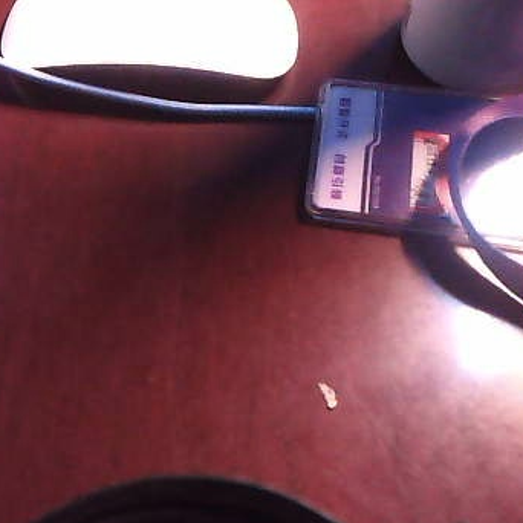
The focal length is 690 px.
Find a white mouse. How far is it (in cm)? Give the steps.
Pixel: (121, 11)
Endpoints: (13, 8), (295, 22)
Apparent span = √((295 − 13)² + (22 − 8)²) = 282 px
Real span ≈ 11.1 cm
Distance from the camera = focal length × real span / apparent span = 690 × 11.1 / 282 = 27.2 cm
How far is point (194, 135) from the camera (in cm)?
25.3
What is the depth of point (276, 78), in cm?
26.0
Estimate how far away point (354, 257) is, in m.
0.226
